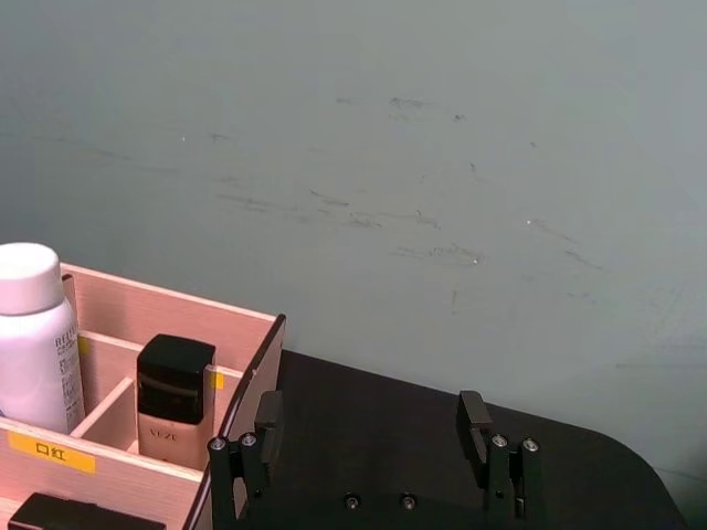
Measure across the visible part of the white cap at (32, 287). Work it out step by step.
Real size ≈ 3.8 cm
Endpoints: (32, 243), (32, 313)
Apparent size = 313 − 243 = 70 px
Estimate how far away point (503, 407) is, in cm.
47.7
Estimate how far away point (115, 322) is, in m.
0.335
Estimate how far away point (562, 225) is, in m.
0.407
